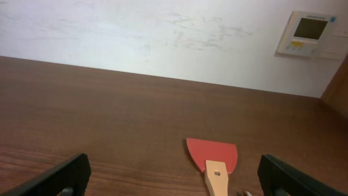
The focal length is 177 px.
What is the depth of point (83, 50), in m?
0.592
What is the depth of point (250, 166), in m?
0.326
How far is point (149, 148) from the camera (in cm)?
33.2
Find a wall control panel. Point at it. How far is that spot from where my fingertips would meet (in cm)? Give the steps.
Where the fingertips would meet: pixel (172, 162), depth ≈ 9.5 cm
Wall control panel: pixel (305, 34), depth ≈ 54.4 cm
Forward = object depth − fingertip depth = 54.4 − 9.5 = 44.9 cm
Right of the fingertips ≈ 41.6 cm
Down from the fingertips ≈ -23.2 cm
Straight-line distance = √(forward² + right² + down²) = √(44.9² + 41.6² + (-23.2)²) = 65.5 cm
